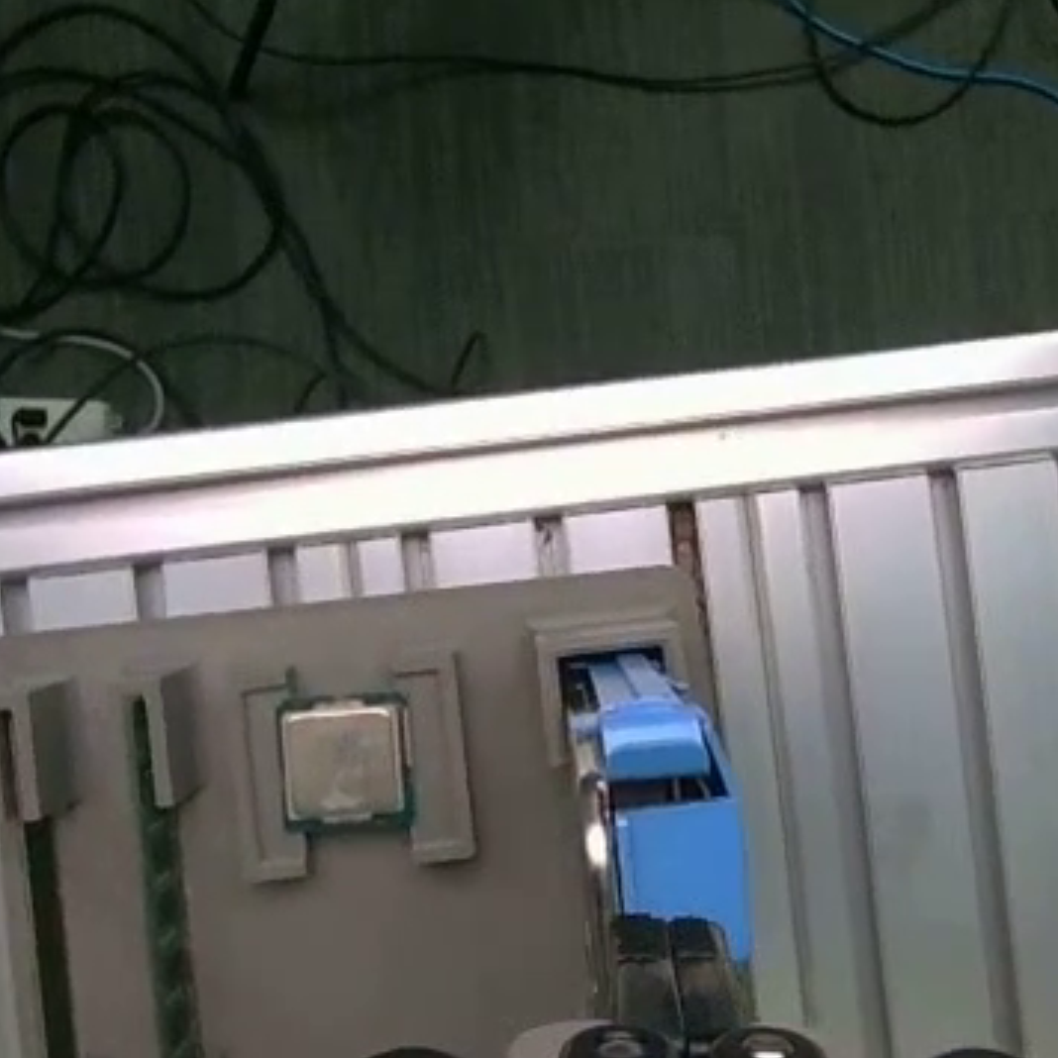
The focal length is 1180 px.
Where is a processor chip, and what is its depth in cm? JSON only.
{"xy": [340, 762], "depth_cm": 32.8}
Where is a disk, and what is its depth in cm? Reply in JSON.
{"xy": [649, 762], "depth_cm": 19.6}
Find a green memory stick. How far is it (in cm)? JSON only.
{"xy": [164, 937], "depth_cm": 32.0}
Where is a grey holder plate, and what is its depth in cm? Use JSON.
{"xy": [358, 967], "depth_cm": 33.8}
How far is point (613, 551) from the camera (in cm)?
35.2
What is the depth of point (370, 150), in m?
1.203
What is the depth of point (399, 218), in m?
1.202
